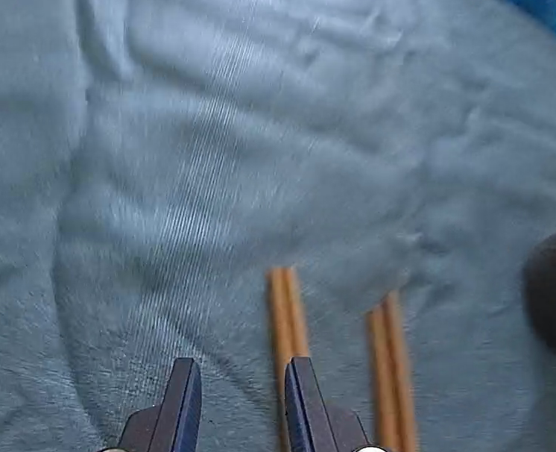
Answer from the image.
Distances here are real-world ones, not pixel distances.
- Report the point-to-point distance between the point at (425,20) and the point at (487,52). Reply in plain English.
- Taking depth into account, the point at (425,20) and the point at (487,52) are 0.066 m apart.
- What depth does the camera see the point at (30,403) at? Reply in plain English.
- The camera is separated from the point at (30,403) by 0.131 m.
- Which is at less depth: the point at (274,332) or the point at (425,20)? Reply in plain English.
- Of the point at (274,332) and the point at (425,20), the shallower in depth is the point at (274,332).
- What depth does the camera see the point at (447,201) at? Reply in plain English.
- The point at (447,201) has a depth from the camera of 0.243 m.
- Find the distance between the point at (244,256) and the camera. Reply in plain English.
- The distance from the camera to the point at (244,256) is 0.185 m.
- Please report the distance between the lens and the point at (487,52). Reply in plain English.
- In camera coordinates, the point at (487,52) has a depth of 0.353 m.
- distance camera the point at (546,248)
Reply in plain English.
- The range from the camera to the point at (546,248) is 0.231 m.
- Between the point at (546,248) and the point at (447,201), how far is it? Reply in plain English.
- The vector from the point at (447,201) to the point at (546,248) has a length of 0.067 m.
